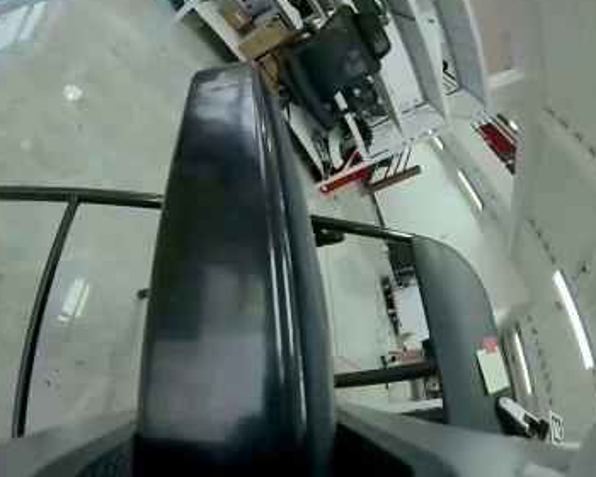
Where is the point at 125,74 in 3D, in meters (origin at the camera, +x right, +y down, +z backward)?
(-0.642, -0.695, -0.820)

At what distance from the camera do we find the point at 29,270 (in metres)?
0.347

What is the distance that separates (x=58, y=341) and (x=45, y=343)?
1.14 inches

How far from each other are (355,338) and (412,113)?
7.918 ft

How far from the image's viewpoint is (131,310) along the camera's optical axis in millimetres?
535

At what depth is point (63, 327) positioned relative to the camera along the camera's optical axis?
0.369m

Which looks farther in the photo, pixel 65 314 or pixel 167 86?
pixel 167 86

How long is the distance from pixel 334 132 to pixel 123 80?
7.004 ft

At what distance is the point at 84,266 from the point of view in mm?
463

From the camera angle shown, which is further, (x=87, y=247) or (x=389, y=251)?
(x=389, y=251)

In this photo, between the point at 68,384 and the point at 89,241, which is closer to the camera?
the point at 68,384

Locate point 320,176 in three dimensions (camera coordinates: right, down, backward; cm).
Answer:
(26.3, -69.6, -293.8)

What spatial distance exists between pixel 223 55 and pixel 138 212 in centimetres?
187.7

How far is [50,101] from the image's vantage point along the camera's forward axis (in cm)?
49.7

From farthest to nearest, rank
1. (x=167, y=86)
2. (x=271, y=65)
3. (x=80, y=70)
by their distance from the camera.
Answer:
(x=271, y=65), (x=167, y=86), (x=80, y=70)

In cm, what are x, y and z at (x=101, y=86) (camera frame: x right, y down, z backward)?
(-64.4, -57.1, -69.1)

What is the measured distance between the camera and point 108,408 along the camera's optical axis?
378mm

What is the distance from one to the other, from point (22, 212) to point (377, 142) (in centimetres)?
293.4

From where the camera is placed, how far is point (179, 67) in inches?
47.86

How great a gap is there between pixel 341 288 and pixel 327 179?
1.123 meters

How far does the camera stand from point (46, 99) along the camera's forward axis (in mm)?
488

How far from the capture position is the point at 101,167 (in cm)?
60.0

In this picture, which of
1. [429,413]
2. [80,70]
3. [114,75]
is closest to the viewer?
[429,413]
